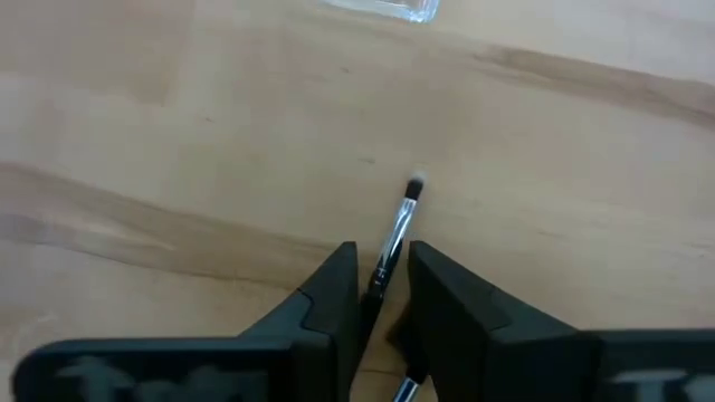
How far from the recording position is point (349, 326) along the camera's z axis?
0.250 ft

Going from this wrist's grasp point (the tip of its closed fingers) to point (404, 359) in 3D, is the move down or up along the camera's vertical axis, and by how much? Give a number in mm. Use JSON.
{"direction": "down", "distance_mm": 29}

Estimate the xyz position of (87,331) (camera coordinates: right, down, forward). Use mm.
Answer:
(-82, 41, 109)

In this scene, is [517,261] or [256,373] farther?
[517,261]

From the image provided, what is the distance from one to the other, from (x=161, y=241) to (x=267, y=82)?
6.0 centimetres

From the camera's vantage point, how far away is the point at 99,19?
0.119m

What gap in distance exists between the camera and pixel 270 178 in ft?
0.368

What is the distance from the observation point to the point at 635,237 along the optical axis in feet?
0.352

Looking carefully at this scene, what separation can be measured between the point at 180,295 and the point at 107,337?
0.084 ft

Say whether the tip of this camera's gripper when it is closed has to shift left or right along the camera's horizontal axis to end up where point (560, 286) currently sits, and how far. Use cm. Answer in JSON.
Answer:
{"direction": "right", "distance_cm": 5.0}

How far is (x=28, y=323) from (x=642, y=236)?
188 millimetres

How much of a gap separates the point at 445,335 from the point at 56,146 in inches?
5.10

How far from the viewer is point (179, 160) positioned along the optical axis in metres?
0.114

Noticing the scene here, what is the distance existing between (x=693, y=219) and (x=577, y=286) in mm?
41

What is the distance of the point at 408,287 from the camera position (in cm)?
10.9

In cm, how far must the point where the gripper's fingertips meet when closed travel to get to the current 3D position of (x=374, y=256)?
0.5

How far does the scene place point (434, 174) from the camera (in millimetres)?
111

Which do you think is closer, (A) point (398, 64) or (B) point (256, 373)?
(B) point (256, 373)

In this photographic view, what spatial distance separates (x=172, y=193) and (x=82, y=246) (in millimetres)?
33

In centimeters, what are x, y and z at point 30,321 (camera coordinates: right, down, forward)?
(-9.9, 3.8, 11.0)

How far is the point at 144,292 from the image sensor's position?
0.361 ft

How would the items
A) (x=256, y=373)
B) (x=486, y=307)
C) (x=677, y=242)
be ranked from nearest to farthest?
1. (x=256, y=373)
2. (x=486, y=307)
3. (x=677, y=242)

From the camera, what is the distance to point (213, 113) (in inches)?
4.52

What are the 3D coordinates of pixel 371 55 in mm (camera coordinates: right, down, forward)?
(5, -45, 115)

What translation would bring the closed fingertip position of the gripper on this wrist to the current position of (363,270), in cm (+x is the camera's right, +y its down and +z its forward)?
(-0.8, 0.3, 0.0)

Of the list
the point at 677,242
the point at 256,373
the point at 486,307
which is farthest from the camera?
the point at 677,242
